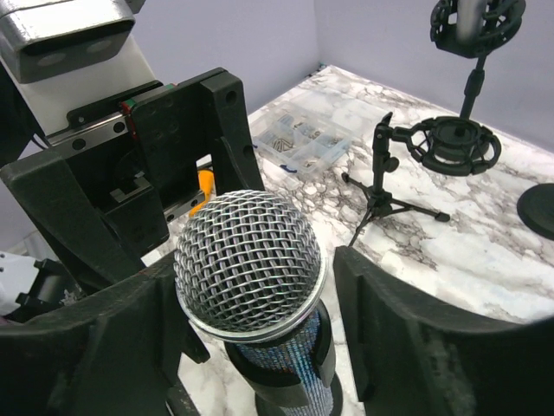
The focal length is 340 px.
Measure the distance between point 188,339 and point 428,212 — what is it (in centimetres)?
46.7

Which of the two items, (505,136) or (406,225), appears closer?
(406,225)

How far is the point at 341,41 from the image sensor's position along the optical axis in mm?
846

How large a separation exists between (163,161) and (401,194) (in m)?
0.499

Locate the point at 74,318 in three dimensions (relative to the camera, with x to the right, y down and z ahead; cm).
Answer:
(-4.5, 2.4, 7.4)

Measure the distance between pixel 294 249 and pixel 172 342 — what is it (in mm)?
53

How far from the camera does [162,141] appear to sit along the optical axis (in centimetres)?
17.8

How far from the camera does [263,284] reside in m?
0.106

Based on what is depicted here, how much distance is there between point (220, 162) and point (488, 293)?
0.444 metres

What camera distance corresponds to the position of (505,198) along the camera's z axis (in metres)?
0.557

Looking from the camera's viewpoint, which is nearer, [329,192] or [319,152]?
[329,192]

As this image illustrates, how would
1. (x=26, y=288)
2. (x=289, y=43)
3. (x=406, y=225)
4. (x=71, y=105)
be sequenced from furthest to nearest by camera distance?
(x=289, y=43), (x=406, y=225), (x=26, y=288), (x=71, y=105)

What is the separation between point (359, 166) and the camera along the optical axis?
0.657 meters

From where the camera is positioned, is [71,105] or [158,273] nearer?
[158,273]

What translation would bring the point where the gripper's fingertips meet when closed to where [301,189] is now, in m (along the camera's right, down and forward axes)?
(0.048, -0.059, 0.497)

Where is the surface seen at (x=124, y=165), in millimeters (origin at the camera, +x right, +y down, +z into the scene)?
(-82, -24, 179)

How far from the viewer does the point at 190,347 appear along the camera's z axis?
172 mm

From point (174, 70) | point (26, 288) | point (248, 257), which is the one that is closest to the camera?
point (248, 257)

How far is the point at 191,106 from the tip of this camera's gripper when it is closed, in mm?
90

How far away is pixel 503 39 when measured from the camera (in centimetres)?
41.6

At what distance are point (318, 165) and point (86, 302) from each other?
1.995 ft

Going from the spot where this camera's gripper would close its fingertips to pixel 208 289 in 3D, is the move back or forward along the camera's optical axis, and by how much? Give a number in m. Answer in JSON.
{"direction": "back", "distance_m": 0.041}

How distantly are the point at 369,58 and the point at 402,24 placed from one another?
0.407 feet

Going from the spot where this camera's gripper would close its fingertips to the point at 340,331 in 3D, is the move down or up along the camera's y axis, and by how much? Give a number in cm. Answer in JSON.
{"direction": "down", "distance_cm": 14.8}

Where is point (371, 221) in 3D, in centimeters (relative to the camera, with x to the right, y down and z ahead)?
(15.6, 1.9, 57.3)

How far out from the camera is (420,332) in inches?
2.43

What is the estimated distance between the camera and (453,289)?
478mm
